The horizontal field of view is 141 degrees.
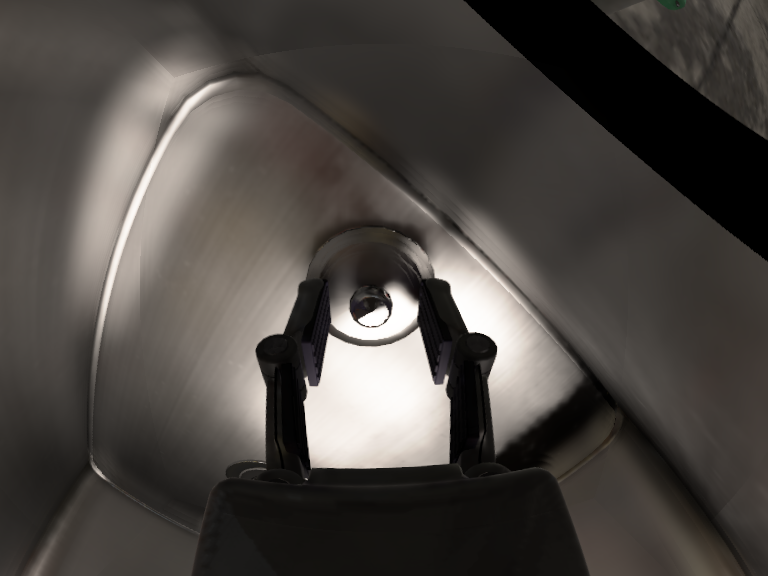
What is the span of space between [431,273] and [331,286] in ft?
0.17

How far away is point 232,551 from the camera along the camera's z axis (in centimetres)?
3.4

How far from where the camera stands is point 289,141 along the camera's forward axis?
131 millimetres

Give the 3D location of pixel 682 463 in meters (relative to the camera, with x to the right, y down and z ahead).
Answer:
(0.132, 0.078, 0.075)

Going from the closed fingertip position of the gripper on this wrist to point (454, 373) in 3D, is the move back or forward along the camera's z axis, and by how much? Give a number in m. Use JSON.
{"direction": "back", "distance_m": 0.030}

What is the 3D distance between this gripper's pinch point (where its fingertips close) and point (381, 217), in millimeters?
49

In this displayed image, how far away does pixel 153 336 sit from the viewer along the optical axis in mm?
168

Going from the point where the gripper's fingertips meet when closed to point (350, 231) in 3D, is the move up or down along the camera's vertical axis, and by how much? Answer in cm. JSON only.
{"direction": "up", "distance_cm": 4.0}

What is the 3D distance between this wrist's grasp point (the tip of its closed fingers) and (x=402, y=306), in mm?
27

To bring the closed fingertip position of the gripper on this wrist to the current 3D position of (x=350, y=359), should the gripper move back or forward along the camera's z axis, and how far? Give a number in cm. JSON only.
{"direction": "forward", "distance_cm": 4.4}

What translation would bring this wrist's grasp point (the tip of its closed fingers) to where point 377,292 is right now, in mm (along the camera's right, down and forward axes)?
(1, -11, 1)

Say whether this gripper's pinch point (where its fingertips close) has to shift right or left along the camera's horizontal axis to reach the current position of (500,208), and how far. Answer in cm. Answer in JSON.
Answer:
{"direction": "right", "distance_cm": 2.4}

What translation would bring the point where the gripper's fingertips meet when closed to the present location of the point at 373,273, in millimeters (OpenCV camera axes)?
(-1, -20, 15)

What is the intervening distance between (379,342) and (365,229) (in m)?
0.06

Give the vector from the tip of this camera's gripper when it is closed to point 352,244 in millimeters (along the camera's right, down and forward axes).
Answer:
(-11, -34, 10)

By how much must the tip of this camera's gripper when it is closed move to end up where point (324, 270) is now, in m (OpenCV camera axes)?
(-0.025, -0.022, 0.014)

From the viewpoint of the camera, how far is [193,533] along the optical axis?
0.30 meters

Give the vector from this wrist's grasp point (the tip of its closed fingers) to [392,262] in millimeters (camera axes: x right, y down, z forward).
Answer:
(8, -25, 14)

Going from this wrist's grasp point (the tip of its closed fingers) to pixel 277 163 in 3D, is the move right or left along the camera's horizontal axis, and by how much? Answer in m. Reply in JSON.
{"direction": "left", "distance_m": 0.047}

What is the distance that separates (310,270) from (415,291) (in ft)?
0.18
